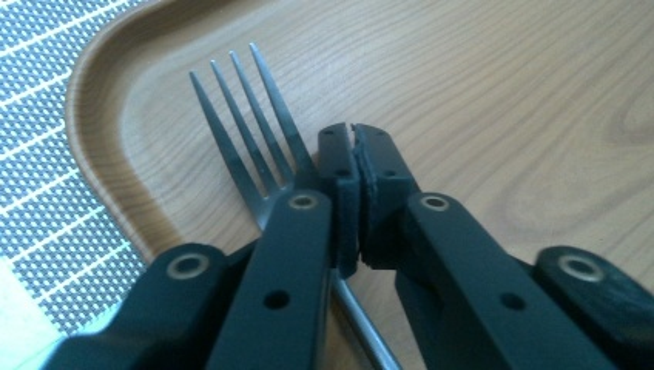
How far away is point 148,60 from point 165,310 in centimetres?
7.5

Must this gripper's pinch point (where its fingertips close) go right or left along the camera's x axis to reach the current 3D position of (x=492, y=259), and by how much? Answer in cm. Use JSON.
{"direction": "right", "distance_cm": 2.6}

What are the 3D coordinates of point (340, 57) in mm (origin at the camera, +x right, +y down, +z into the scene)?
(4, -43, 112)

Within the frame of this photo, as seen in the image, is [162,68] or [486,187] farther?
[486,187]

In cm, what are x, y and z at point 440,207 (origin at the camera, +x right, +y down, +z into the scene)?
(2.6, 0.5, 7.8)

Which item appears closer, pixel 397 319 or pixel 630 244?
pixel 397 319

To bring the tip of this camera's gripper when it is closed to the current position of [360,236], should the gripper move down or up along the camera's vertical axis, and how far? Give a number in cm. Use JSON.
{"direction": "down", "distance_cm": 1.8}

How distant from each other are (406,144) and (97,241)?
0.099m

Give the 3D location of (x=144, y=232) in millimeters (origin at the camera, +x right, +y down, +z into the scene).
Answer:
(-49, 13, 89)

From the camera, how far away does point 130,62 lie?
0.094m

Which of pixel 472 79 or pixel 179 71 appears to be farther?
pixel 472 79

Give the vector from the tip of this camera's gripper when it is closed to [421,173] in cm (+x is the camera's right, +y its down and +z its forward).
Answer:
(2.8, 0.1, 0.8)

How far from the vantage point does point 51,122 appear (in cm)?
9.4

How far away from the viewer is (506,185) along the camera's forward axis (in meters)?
0.123

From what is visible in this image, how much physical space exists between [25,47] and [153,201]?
0.057 metres

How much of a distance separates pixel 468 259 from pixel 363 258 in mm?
33

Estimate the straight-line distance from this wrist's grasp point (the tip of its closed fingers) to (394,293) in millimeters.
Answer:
44

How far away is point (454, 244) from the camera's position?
65 millimetres

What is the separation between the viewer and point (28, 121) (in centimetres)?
9.3

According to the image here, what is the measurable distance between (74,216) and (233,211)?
44mm

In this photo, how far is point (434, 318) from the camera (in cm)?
7.2

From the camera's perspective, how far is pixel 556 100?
0.132 meters

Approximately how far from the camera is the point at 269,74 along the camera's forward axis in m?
0.105

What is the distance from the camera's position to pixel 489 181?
121mm

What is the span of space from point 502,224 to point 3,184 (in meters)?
0.155
